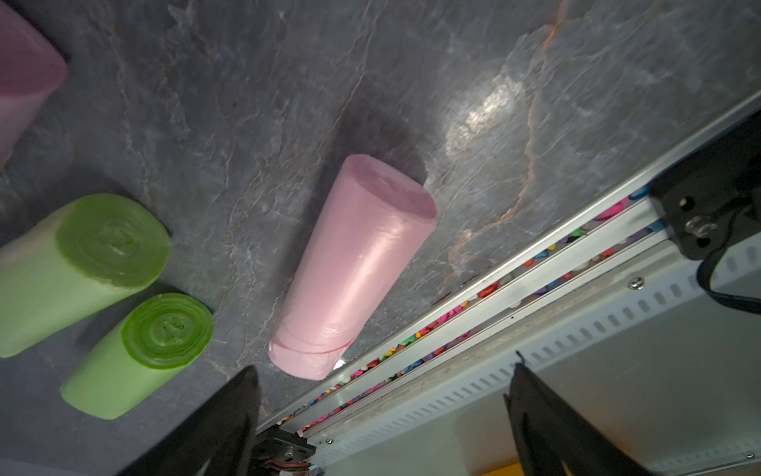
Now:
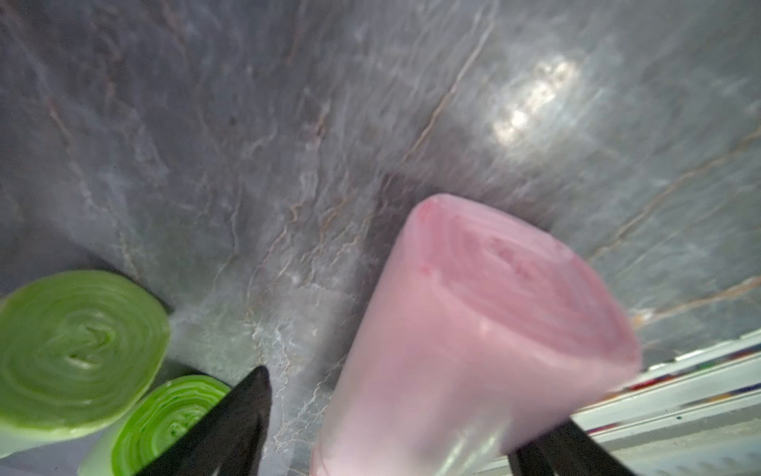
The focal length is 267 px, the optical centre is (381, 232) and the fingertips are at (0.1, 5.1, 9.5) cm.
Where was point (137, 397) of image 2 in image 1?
[151, 281]
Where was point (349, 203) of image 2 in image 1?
[299, 156]
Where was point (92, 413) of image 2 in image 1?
[127, 281]
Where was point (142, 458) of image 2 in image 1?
[143, 339]
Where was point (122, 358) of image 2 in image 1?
[141, 255]
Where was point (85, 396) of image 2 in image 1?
[122, 270]
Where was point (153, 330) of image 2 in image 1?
[160, 242]
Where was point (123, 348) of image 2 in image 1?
[142, 249]
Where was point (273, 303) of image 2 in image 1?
[248, 227]
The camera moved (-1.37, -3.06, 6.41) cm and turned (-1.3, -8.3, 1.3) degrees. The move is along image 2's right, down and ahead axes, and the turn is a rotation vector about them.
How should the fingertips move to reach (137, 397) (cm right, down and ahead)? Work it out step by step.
Match in image 1: (151, 281)
Lens distortion: small
Corrected for the turn = (151, 281) rotated by (1.3, 8.3, -1.3) degrees = (213, 274)
Disparity in y = 274 − 397 = -123 px
Pixels from centre = 274 − 232 = 42 px
Depth = (focal length × move down − pixels from centre × move ahead) / disparity = (267 × (-3.06) − 42 × 6.41) / (-123) = (-817.02 − 269.22) / (-123) = -1086.24 / (-123) = 8.8 cm
Right of the camera ≈ -8.0 cm
Down from the camera ≈ 5.1 cm
From the fingertips = (right, down, depth) − fingertips = (-8.0, 5.1, 8.8) − (0.1, 5.1, 9.5) = (-8.1, 0.0, -0.7) cm
Would the fingertips close on that exact spot? no
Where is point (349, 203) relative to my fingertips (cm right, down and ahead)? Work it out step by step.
Match in image 1: (299, 156)
Lens distortion: small, but non-square pixels can throw off triangulation
Estimated depth ≈ 7.6 cm
Right of the camera = (x − centre x) × depth / focal length = (349 − 381) × 7.6 / 267 = -0.9 cm
Down from the camera = (y − centre y) × depth / focal length = (203 − 232) × 7.6 / 267 = -0.8 cm
From the fingertips = (right, down, depth) − fingertips = (-0.9, -0.8, 7.6) − (0.1, 5.1, 9.5) = (-1.0, -5.9, -1.9) cm
Would the fingertips close on that exact spot? no
